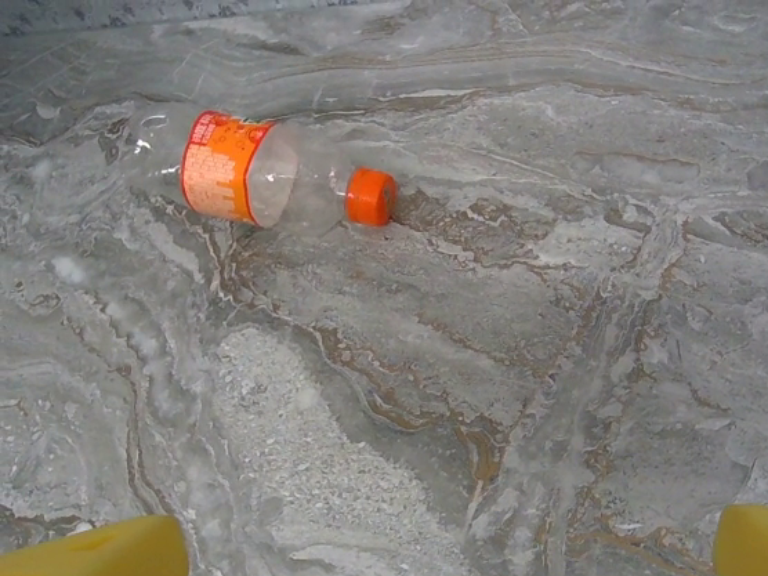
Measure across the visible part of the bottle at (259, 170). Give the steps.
Actual size ~ 5.7 cm
Edge pixels: (249, 223), (270, 121)
Size in the image = sqrt((270 - 249)**2 + (223 - 121)**2) = 104 px
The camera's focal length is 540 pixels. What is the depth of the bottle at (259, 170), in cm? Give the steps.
Depth = focal length * actual size / size in the image = 540 * 5.7 / 104 = 29.6 cm
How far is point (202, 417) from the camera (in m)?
0.28
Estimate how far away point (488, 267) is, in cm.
28.9
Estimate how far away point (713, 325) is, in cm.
25.2
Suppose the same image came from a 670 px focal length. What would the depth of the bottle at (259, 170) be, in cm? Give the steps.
Depth = focal length * actual size / size in the image = 670 * 5.7 / 104 = 36.7 cm
